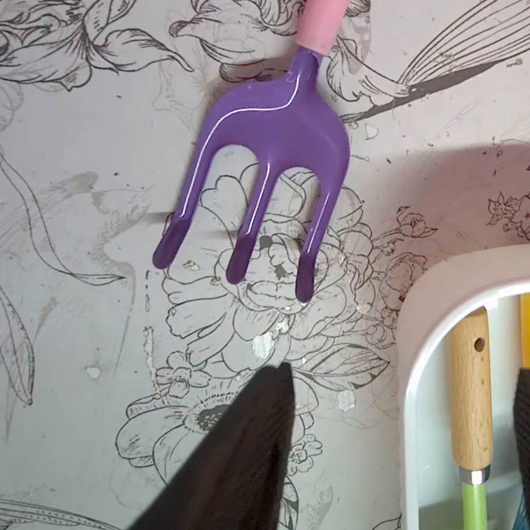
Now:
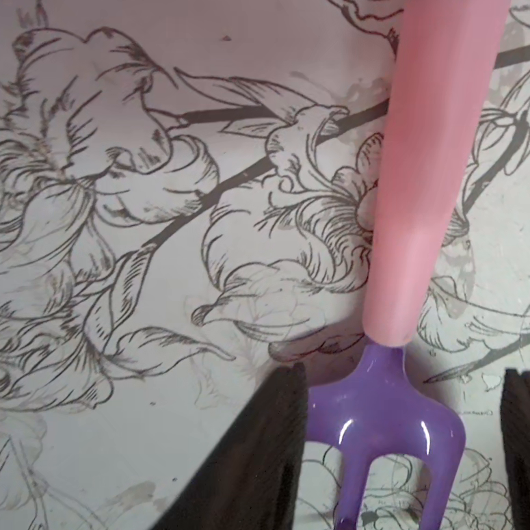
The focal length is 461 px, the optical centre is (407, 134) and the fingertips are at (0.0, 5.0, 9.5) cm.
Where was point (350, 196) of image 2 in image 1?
out of view
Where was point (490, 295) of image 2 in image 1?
[378, 61]
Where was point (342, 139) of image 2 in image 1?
out of view
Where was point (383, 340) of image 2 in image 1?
[309, 45]
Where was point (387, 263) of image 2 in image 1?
out of view
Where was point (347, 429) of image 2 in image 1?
[268, 134]
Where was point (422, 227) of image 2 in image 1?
out of view
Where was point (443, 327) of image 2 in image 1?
[344, 79]
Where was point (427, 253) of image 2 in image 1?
out of view
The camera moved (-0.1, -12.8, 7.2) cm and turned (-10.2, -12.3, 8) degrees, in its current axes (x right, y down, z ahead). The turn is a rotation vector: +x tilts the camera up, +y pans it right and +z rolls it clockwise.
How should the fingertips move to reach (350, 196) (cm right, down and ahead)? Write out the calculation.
In image 1: out of view, so can't triangulate
Estimated depth ≈ 13.9 cm
Right of the camera ≈ -1.7 cm
Down from the camera ≈ 1.7 cm
Offset = (right, down, depth) - fingertips = (-1.7, 1.7, 13.9) - (0.0, 5.0, 9.5) = (-1.7, -3.3, 4.4) cm
Between the fingers? no
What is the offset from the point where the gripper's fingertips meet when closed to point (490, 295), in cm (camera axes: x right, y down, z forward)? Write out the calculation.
In image 1: (378, 61)
Lens distortion: small
Corrected for the turn = (378, 61) rotated by (10.2, 12.3, -8) degrees = (462, -29)
Shift in y = -29 - 295 = -324 px
Pixels from centre = -29 - 134 = -163 px
Depth = (focal length × move down - pixels from centre × move ahead) / shift = (461 × (-12.8) - (-163) × 7.2) / (-324) = (-5900.8 - (-1173.6)) / (-324) = -4727.2 / (-324) = 14.6 cm
Right of the camera ≈ 2.6 cm
Down from the camera ≈ 4.8 cm
Offset = (right, down, depth) - fingertips = (2.6, 4.8, 14.6) - (0.0, 5.0, 9.5) = (2.6, -0.2, 5.1) cm
Between the fingers? no
